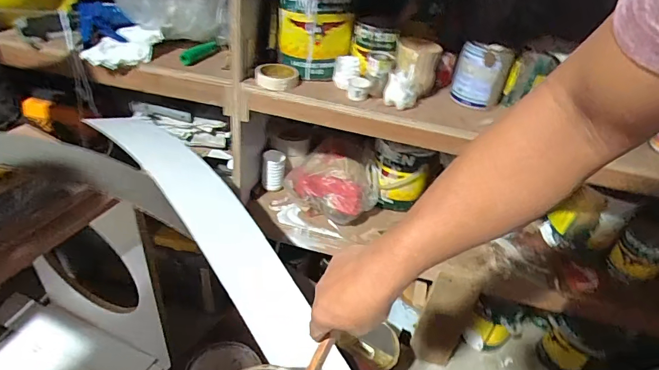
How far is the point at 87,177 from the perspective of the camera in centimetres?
74.0

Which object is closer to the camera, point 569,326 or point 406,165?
point 406,165

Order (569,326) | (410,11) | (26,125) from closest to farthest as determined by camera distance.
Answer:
(26,125), (410,11), (569,326)

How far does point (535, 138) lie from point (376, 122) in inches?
19.65

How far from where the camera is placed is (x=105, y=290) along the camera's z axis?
111.0 centimetres

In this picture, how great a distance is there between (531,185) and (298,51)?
2.102 feet

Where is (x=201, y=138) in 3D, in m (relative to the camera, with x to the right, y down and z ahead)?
(-0.330, -0.120, 1.062)

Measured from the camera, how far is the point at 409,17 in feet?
3.164

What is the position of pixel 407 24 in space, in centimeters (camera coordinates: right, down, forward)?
(18.7, -38.5, 98.2)

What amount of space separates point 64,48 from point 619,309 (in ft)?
5.159

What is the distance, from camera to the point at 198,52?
92.4cm

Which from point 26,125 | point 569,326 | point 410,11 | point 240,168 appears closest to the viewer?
point 26,125

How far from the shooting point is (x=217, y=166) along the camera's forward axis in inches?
42.91

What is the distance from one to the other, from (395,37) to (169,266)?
83.5cm

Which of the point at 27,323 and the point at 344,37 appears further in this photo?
the point at 27,323

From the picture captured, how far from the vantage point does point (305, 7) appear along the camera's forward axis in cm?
82.0

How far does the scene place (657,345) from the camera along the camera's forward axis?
110.7 cm

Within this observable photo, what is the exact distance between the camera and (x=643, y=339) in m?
1.122

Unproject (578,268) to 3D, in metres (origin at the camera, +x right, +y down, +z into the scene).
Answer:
(0.649, 0.217, 1.068)

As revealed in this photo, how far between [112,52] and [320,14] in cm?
47.1

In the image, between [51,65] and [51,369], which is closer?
[51,65]

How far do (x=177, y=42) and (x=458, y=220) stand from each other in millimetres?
859

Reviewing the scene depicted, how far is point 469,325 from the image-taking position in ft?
4.032
